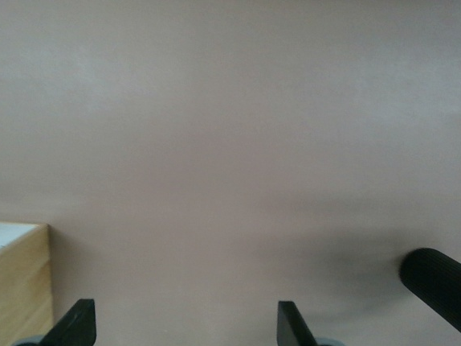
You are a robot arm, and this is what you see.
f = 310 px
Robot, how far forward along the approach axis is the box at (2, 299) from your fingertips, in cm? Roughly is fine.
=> 30
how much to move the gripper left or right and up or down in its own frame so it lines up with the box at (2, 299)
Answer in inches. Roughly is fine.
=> 12 left / 5 down
